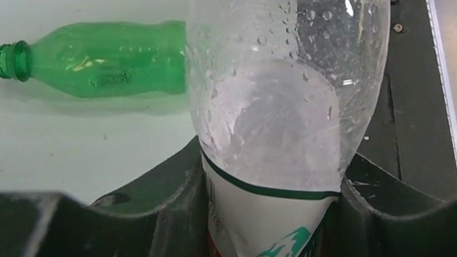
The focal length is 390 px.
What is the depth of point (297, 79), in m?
0.079
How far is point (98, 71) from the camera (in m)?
0.297
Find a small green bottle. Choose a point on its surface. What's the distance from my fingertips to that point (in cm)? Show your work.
Where the fingertips would meet: at (268, 124), depth ≈ 14.9 cm
Small green bottle: at (85, 60), depth ≈ 29.4 cm
Forward = object depth - fingertip depth = 29.4 - 14.9 = 14.5 cm
Right of the fingertips ≈ -14.1 cm
Down from the fingertips ≈ -3.2 cm
Total distance = √(forward² + right² + down²) = √(14.5² + (-14.1)² + (-3.2)²) = 20.5 cm
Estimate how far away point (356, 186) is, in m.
0.084
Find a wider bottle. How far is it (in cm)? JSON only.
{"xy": [288, 23], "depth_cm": 7.8}
